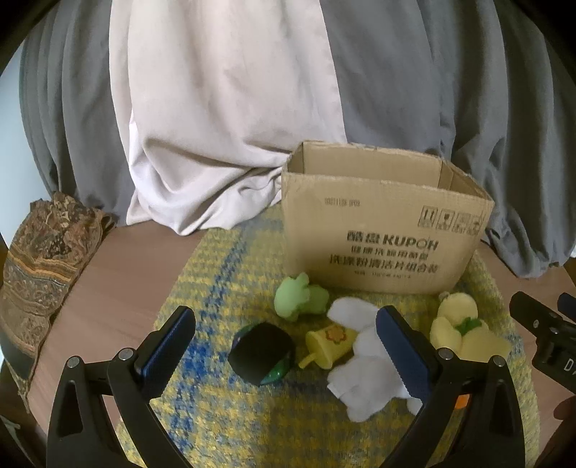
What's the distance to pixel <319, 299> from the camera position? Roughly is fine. The camera sees pixel <319, 299> at a depth of 24 centimetres.
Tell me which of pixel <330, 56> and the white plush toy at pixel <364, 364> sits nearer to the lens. Of the white plush toy at pixel <364, 364> and pixel <330, 56>, the one nearer the lens is the white plush toy at pixel <364, 364>.
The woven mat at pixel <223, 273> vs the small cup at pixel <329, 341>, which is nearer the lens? In this photo, of the woven mat at pixel <223, 273> and the small cup at pixel <329, 341>, the one closer to the camera is the small cup.
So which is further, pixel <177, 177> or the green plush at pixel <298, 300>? As for pixel <177, 177> and the green plush at pixel <298, 300>, the farther away is pixel <177, 177>.
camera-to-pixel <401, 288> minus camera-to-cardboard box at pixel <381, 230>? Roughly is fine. How much farther pixel <401, 288> is than the cardboard box at pixel <381, 230> from the camera: 5 centimetres.
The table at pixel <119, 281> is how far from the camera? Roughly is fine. The table at pixel <119, 281> sits 31 centimetres from the camera.
